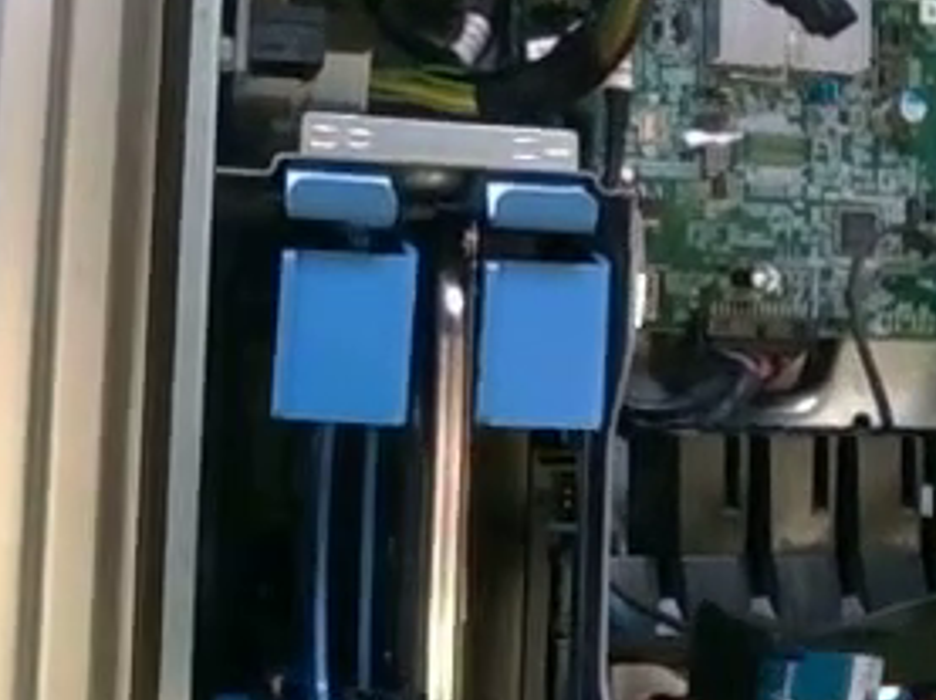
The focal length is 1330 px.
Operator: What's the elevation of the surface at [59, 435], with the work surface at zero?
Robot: 0.000 m
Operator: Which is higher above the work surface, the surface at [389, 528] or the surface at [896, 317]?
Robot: the surface at [389, 528]
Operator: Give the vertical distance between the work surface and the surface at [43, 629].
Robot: 0.000 m
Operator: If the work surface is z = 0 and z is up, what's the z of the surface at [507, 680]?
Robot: 0.153 m
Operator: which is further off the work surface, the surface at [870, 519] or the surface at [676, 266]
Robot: the surface at [870, 519]
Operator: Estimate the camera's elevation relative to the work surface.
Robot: 0.366 m
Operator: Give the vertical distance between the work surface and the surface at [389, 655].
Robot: 0.137 m
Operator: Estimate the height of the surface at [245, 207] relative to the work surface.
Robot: 0.156 m
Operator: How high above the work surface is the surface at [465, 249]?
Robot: 0.152 m
